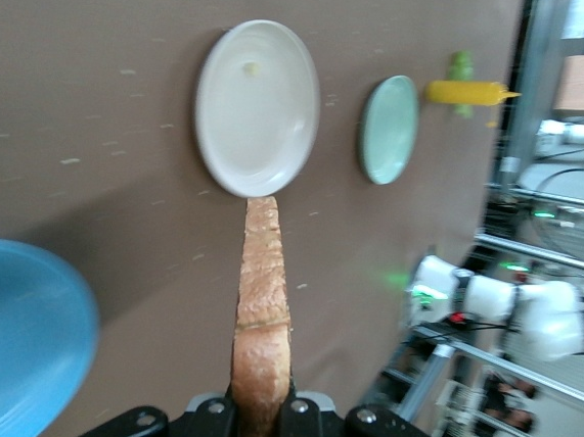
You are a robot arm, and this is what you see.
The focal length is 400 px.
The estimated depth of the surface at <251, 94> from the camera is 46.5 centimeters.
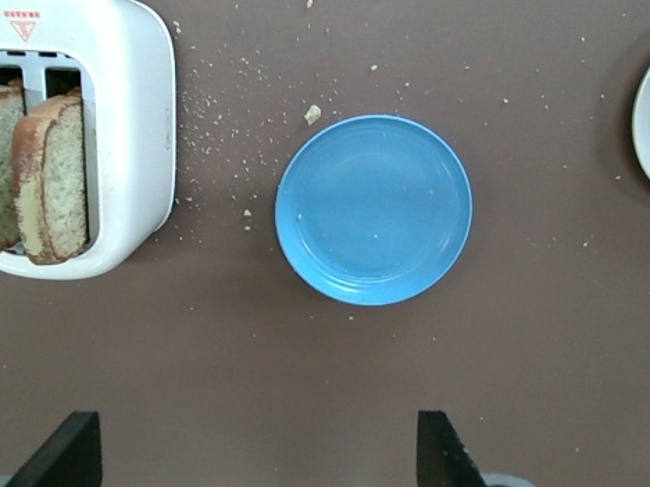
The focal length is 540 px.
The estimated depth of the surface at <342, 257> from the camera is 57.4 centimeters.
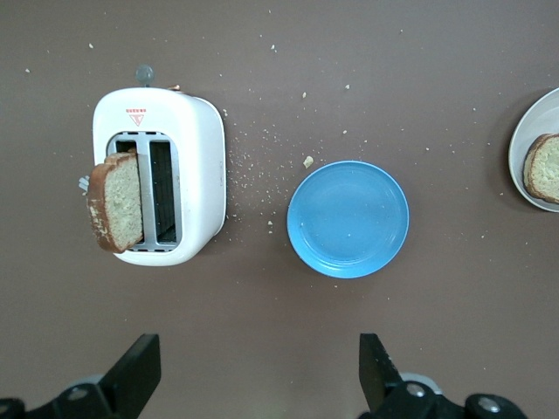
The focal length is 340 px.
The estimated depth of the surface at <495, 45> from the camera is 50.6 centimeters.
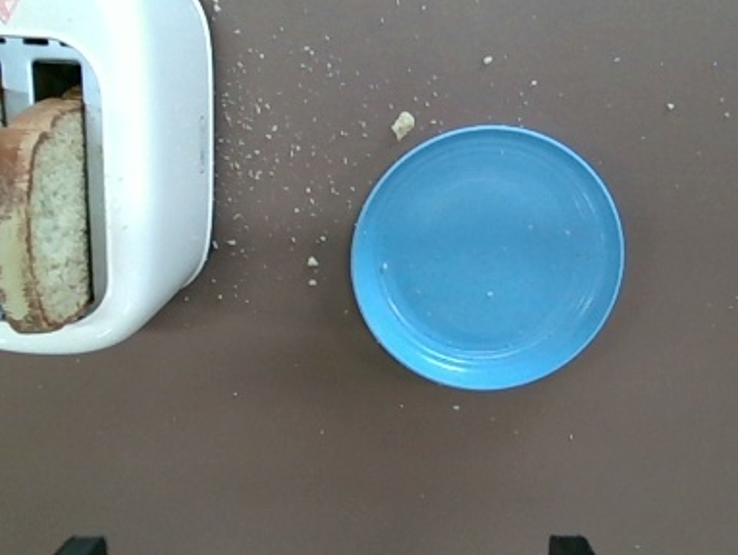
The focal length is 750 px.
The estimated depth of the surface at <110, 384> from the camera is 59.3 centimeters.
